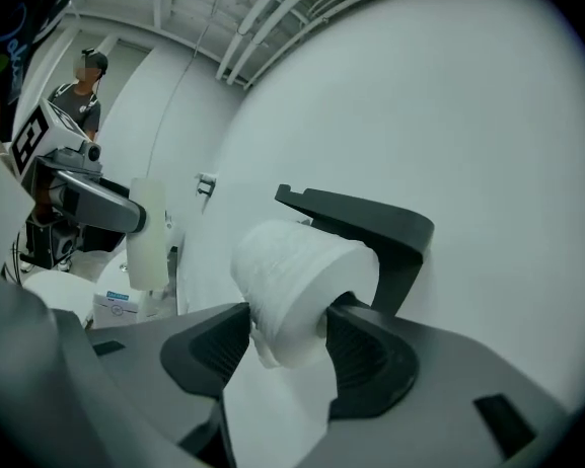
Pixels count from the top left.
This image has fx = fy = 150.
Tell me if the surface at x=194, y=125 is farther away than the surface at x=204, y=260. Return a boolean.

true

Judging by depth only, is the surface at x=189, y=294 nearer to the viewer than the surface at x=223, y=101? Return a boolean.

true

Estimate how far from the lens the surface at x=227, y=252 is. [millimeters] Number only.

492

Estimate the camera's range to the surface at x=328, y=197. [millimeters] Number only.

125

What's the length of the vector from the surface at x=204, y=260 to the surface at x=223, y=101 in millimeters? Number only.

2297

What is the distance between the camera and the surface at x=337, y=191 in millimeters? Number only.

238

